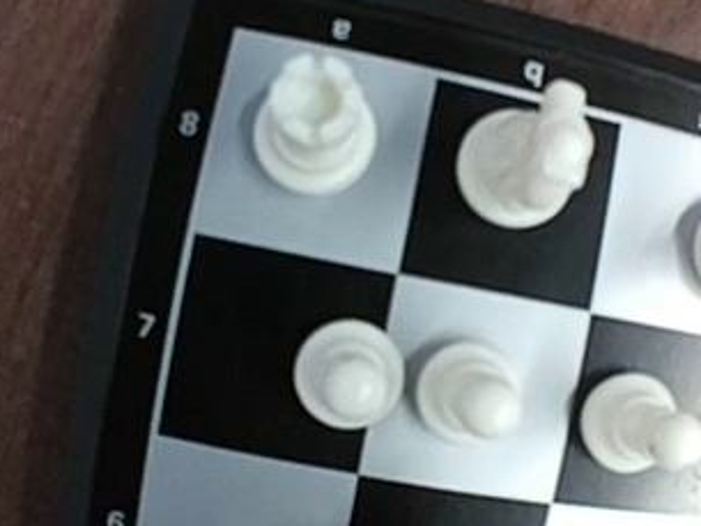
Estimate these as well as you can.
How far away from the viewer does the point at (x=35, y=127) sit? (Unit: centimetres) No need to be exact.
13 cm
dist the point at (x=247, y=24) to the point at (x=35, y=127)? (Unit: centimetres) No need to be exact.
5 cm
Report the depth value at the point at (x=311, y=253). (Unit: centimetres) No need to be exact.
12 cm
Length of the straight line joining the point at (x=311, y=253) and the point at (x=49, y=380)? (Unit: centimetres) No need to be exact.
5 cm
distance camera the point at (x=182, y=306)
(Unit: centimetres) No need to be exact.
12 cm
